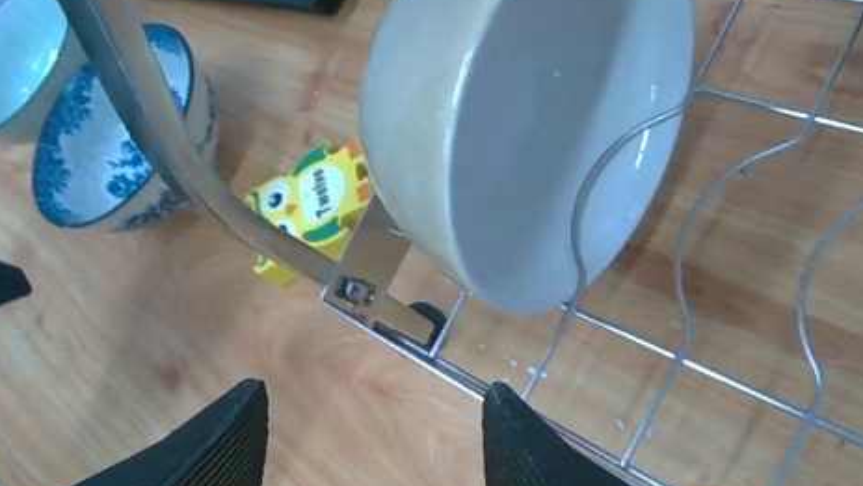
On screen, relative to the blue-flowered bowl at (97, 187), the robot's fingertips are lower.
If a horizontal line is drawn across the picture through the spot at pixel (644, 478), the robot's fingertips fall above it.
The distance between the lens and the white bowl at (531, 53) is 21.6 centimetres.
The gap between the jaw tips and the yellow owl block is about 23.4 centimetres.
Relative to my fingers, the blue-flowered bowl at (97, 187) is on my left.
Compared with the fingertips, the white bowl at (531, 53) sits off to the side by 4.0 centimetres right.
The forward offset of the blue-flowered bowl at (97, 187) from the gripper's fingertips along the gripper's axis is 25.8 centimetres.
